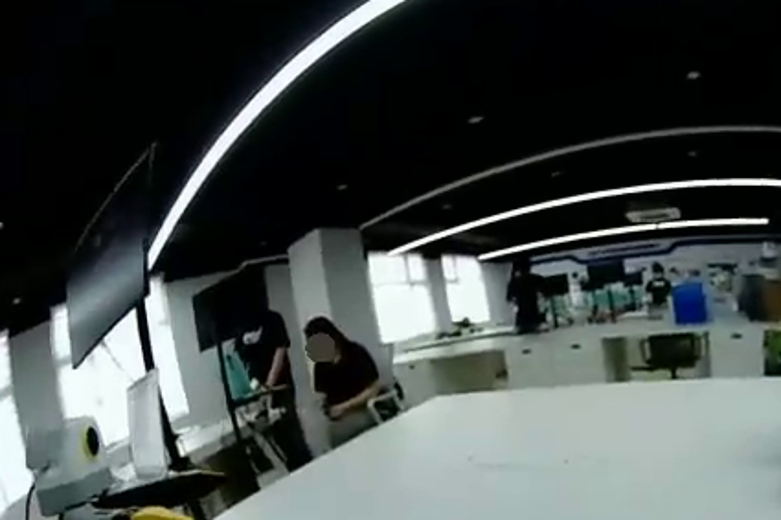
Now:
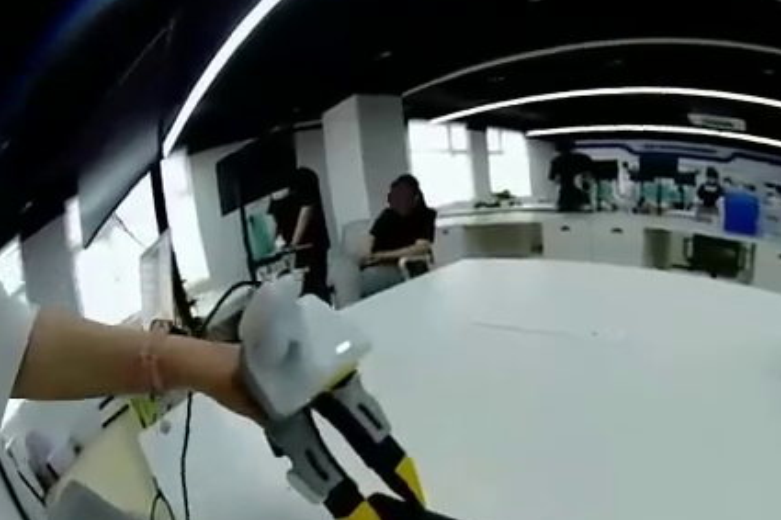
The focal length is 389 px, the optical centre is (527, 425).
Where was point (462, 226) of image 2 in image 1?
[427, 360]
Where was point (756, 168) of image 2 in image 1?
[696, 252]
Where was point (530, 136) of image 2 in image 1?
[483, 260]
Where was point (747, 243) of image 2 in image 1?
[699, 332]
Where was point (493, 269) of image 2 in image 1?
[462, 406]
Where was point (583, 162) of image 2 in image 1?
[535, 281]
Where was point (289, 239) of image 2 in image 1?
[264, 380]
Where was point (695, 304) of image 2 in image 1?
[656, 410]
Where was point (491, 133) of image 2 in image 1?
[446, 261]
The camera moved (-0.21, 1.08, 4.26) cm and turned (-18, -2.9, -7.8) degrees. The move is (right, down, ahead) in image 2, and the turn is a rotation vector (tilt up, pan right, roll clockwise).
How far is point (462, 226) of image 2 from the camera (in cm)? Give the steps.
In image 1: (427, 360)
Lens distortion: too large to triangulate
Estimated depth ≈ 285.1 cm
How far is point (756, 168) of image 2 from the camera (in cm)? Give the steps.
In image 1: (696, 252)
Lens distortion: too large to triangulate
Estimated depth ≈ 351.4 cm
